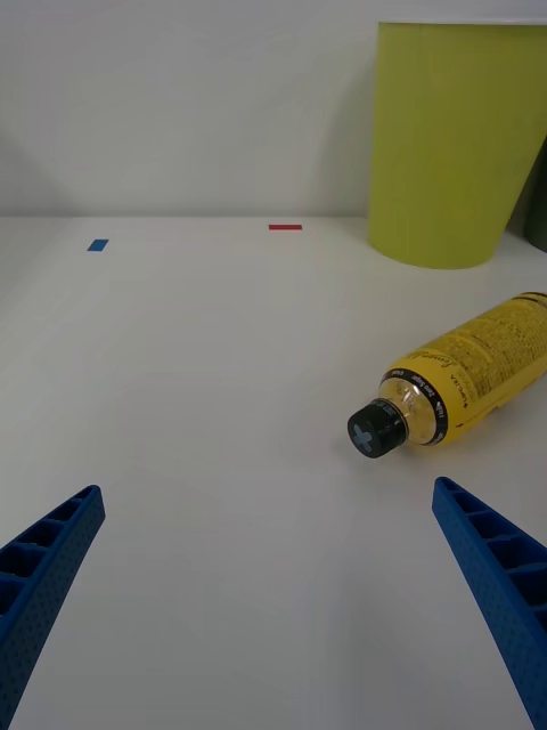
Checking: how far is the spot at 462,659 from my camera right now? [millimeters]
206 mm

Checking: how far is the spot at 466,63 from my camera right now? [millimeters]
386 mm

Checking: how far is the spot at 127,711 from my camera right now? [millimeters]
192 mm

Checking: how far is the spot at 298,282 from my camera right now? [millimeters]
494 mm

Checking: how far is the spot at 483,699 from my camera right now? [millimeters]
195 mm

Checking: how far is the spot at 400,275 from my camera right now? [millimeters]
507 mm

